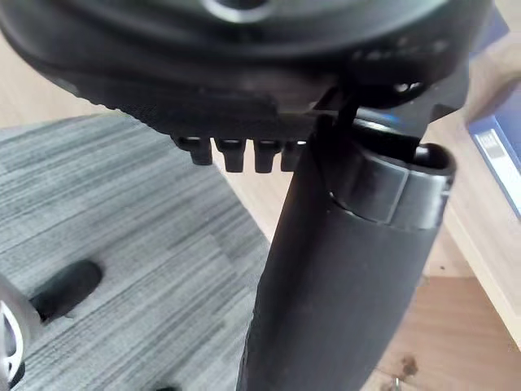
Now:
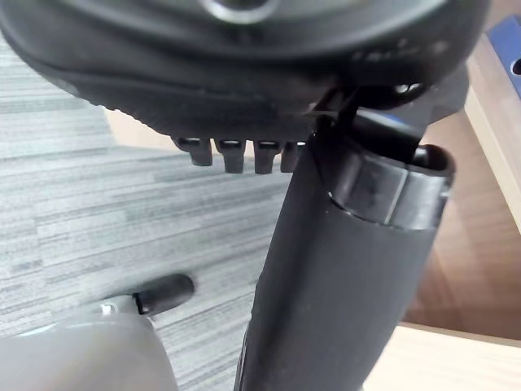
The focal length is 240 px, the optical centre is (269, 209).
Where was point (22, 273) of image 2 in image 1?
out of view
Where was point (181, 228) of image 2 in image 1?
[62, 216]
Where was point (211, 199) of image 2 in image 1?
[90, 174]
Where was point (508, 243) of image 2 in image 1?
hidden
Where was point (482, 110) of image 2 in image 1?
out of view
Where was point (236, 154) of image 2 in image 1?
on the gripper
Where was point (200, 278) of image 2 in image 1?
[107, 260]
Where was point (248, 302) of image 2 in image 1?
[172, 267]
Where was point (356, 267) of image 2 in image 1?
on the gripper
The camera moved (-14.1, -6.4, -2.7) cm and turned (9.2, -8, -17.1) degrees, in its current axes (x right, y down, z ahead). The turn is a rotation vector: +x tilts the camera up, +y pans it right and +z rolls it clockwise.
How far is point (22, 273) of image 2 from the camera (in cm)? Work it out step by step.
Same point in image 1: out of view, so can't triangulate
Estimated depth ≈ 45.8 cm
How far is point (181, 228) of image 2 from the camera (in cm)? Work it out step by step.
Same point in image 1: (62, 216)
Lens distortion: small
Corrected for the turn = (62, 216) rotated by (-9.2, 8, 17.1) degrees = (115, 201)
Shift in x = 115 - 181 = -66 px
Pixels from centre = 115 - 269 = -154 px
Depth = (focal length × move right - pixels from centre × move ahead) / shift = (240 × (-14.1) - (-154) × (-2.7)) / (-66) = (-3384 - 415.8) / (-66) = -3799.8 / (-66) = 57.6 cm
